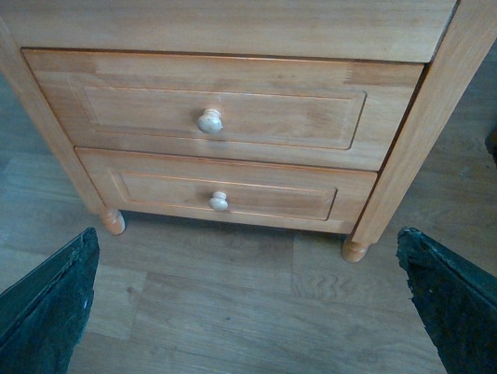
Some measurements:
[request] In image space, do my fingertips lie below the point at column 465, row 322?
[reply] no
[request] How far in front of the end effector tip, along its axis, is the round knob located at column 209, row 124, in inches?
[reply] around 10.2 inches
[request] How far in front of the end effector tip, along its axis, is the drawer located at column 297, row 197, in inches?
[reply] around 12.1 inches
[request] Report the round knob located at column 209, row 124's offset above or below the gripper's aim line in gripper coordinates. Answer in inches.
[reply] down 3.5 inches
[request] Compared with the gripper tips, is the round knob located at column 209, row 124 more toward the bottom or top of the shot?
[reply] top
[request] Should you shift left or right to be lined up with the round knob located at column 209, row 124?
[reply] left
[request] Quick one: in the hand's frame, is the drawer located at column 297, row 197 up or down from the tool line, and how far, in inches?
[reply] down 8.4 inches
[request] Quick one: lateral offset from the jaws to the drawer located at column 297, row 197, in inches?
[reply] right 3.8 inches
